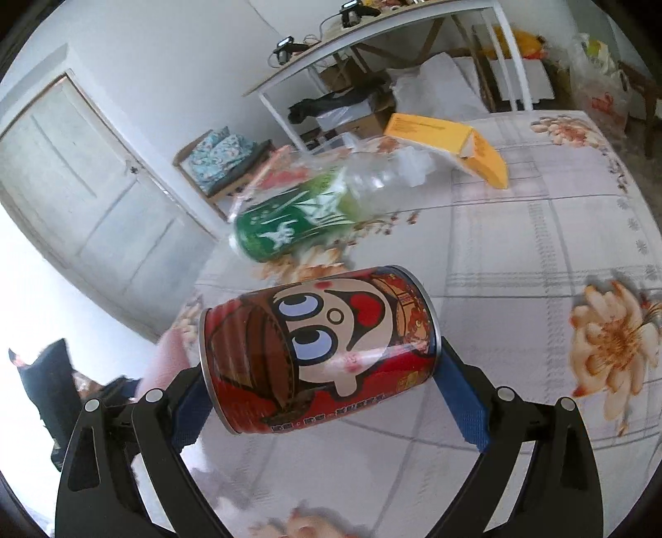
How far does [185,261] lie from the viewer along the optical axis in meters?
1.488

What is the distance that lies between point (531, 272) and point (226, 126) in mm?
1745

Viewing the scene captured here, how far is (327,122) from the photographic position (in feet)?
3.928

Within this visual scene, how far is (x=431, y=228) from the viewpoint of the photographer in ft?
0.745

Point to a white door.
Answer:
(87, 186)

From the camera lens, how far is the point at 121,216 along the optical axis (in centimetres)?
111.4

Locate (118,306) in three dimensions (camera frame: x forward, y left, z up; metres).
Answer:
(1.102, 1.266, -0.262)

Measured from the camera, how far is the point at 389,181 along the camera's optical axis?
0.244 metres

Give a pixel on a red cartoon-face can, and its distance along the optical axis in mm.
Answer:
[318,351], 82 mm

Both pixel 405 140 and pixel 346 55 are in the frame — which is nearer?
pixel 405 140

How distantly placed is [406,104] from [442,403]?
4.410 feet

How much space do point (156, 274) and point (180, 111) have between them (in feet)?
3.414

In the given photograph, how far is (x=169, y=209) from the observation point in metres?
1.380

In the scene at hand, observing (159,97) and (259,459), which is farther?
(159,97)

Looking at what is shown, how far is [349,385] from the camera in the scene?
0.268 feet

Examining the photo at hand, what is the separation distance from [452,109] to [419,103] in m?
0.192

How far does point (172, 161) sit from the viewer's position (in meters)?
1.188

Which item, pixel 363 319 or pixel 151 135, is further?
pixel 151 135

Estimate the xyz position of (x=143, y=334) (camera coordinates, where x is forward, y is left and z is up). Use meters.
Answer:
(1.131, 1.087, -0.413)
